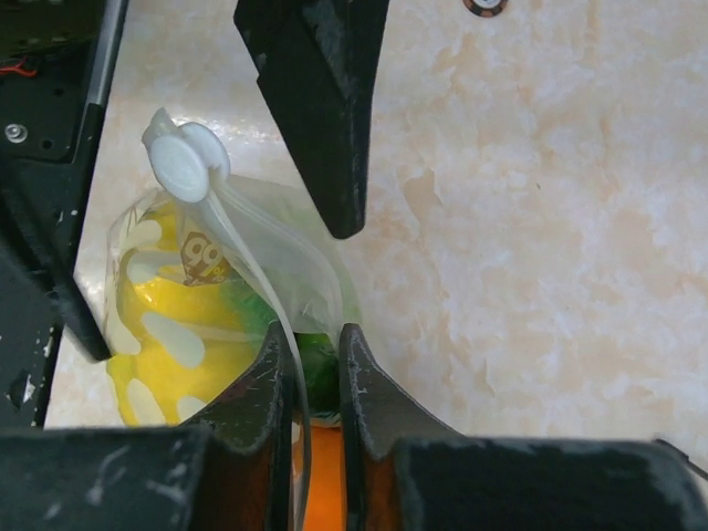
Q: Camera distance of the spot at pixel (29, 149) in centimeters? No need to be exact. Say it as you would aloud.
A: thirty-three centimetres
Q: Estimate the distance from the camera to the spot at pixel (249, 96). [centimeters] No need to be exact. Say it as you would aloud.
A: thirty-six centimetres
Q: What is the distance between the spot at pixel (429, 172) and the spot at pixel (249, 96), measured point to point in centimeters? No need to be exact. Say it as you would aloud.
A: fifteen centimetres
Q: So how far away from us is the spot at pixel (429, 172) in this picture in centimeters? No need to be exact. Say it as you would aloud.
A: thirty-eight centimetres
Q: In this picture, how far from the camera is the spot at pixel (1, 281) in centimeters? No need to be exact. Say it as you would aloud.
A: thirty-two centimetres
Q: Tell me the distance between the camera and the spot at pixel (687, 164). [centimeters] No need to be exact. Say it as you would aloud.
A: forty-one centimetres
